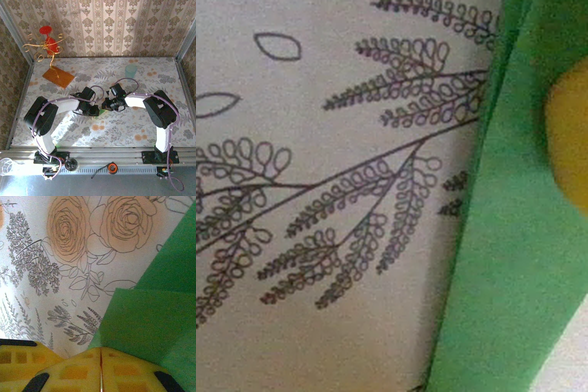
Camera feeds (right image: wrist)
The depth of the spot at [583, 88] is 7.1 cm.
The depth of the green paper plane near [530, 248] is 9.0 cm.
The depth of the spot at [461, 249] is 8.6 cm.
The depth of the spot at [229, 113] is 7.0 cm.
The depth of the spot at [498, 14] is 8.2 cm.
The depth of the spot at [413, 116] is 8.0 cm.
